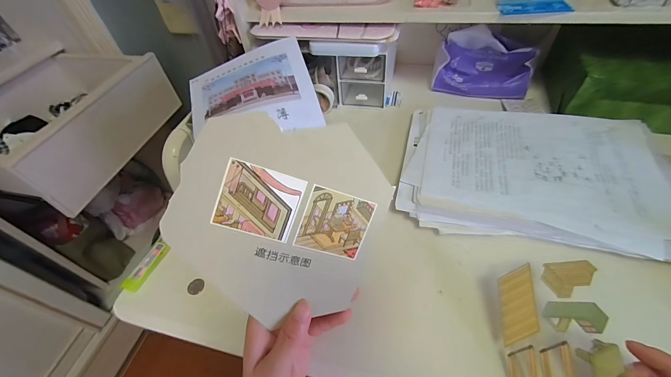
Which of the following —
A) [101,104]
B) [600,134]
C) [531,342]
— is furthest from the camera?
[101,104]

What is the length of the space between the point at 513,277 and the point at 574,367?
7.6 cm

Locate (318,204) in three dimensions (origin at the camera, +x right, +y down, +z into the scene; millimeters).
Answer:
(-13, 12, 220)

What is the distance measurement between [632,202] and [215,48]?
2.050 ft

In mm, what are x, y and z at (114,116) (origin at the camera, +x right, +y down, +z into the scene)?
(-486, -159, 654)

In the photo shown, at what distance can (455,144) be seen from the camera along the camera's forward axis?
0.417 metres

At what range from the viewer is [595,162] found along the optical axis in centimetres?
37.0

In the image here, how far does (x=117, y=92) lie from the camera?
0.649 m

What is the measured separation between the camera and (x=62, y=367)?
81.7 cm

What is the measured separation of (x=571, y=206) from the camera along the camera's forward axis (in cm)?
33.6

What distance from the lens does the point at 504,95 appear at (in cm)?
49.0

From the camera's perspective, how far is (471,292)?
0.306 meters

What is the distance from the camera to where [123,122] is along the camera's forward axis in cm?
68.0

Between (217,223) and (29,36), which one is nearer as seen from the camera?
(217,223)

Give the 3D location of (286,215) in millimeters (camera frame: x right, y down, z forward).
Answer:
(-35, 19, 217)

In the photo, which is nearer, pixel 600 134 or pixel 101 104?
pixel 600 134

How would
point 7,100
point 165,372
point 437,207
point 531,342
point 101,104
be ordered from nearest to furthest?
point 531,342
point 437,207
point 101,104
point 7,100
point 165,372

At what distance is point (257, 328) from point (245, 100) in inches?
11.06

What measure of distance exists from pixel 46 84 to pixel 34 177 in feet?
1.274

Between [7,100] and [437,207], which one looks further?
[7,100]

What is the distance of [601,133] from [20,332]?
129.9 cm

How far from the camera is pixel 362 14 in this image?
0.439 meters

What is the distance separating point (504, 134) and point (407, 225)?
0.198 metres
